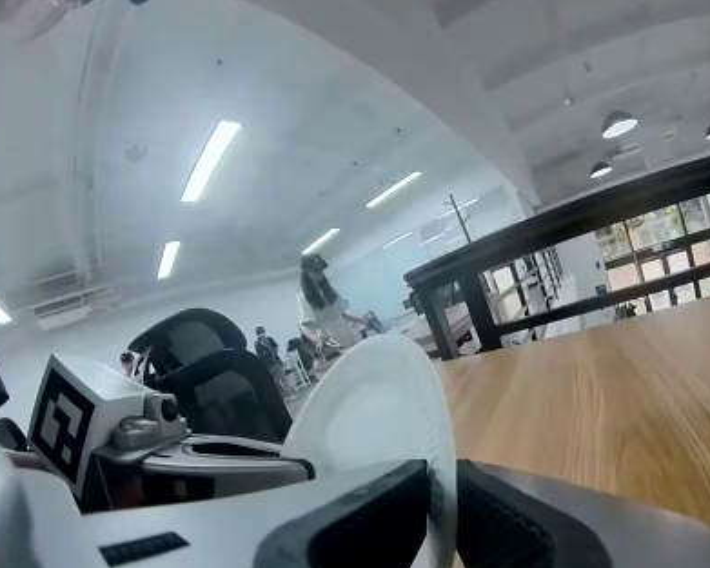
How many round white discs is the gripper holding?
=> The gripper is holding one round white disc.
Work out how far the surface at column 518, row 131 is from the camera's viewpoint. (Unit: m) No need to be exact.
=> 4.5 metres
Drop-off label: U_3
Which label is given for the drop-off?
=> U_3
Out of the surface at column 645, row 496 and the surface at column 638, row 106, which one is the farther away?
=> The surface at column 638, row 106
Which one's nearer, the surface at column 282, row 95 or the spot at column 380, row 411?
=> The spot at column 380, row 411
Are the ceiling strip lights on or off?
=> The ceiling strip lights are on.
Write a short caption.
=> Gripper at work in a bright room
